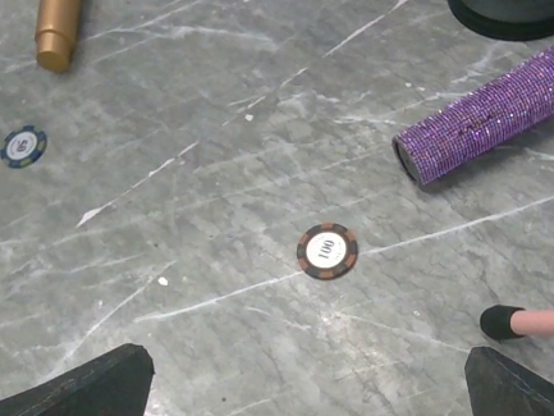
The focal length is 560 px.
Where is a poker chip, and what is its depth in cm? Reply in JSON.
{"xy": [328, 248], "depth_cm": 36.4}
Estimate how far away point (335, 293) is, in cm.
35.4
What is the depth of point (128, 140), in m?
0.434
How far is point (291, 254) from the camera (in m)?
0.371
